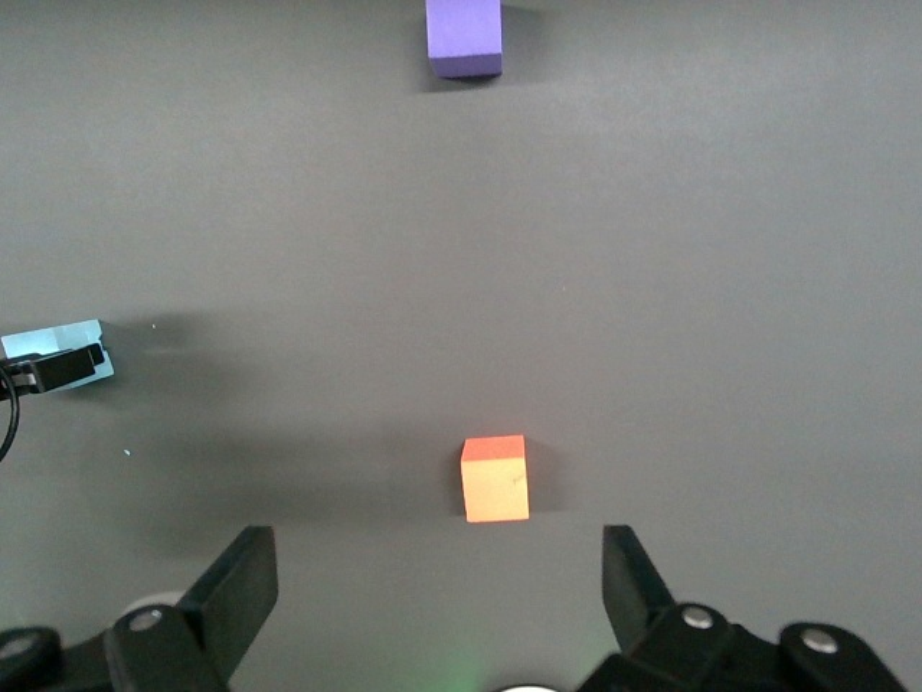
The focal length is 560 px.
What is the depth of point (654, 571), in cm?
12.2
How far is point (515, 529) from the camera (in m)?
0.596
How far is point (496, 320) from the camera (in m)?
0.555
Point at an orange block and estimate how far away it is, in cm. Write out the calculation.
Position in the image: (494, 479)
Endpoints: (491, 438), (497, 521)
Span in the image = √((497 - 491)² + (521 - 438)²) = 83 px
True span ≈ 8.1 cm
Distance = focal length · true span / span in the image = 560 · 8.1 / 83 = 54.7 cm
